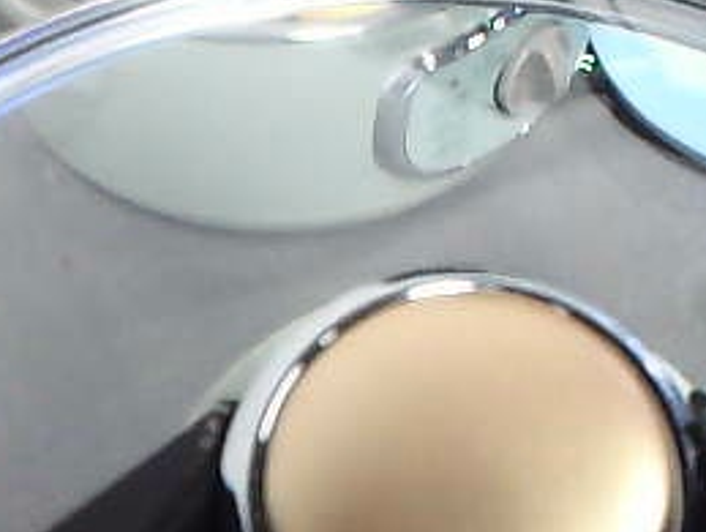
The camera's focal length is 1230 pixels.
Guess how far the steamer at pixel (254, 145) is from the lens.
Depth: 428 mm.
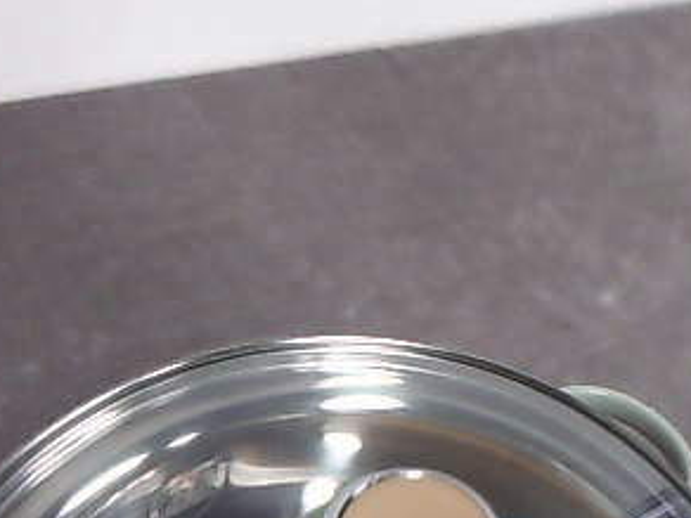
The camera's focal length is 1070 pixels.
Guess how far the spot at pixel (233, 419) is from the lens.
Depth: 358 mm.
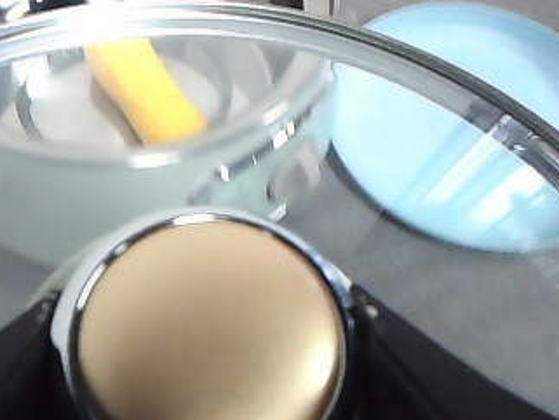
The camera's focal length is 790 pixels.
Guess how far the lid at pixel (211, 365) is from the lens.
Depth: 99 mm.
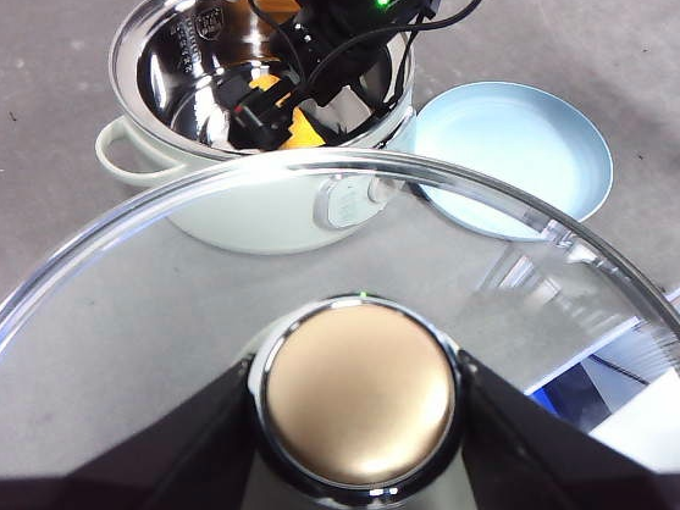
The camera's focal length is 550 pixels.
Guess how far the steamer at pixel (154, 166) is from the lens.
Depth: 416 mm.
